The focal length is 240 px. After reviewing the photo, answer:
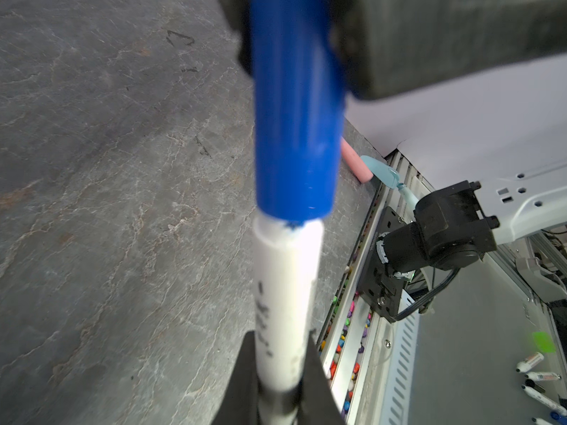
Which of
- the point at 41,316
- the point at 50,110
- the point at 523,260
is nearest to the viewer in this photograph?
the point at 41,316

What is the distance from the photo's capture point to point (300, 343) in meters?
0.06

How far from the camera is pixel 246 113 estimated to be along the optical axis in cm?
37.1

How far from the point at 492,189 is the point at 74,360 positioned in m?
0.42

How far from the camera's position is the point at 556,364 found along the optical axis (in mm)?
548

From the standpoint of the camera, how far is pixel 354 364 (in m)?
0.29

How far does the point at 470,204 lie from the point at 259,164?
0.34 meters

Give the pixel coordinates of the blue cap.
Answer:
[295, 121]

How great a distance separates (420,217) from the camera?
32.6 cm

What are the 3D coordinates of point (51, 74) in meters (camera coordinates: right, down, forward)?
(-0.243, -0.135, 0.237)

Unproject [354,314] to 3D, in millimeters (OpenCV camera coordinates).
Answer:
(92, 125, 322)

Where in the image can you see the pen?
(282, 294)

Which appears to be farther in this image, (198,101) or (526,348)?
(526,348)

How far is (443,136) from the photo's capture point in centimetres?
55.9

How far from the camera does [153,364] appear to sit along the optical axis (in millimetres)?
187

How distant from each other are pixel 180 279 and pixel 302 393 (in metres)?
0.19

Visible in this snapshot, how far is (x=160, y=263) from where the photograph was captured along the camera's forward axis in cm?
22.0

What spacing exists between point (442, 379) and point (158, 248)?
415mm

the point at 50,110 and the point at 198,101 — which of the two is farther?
the point at 198,101
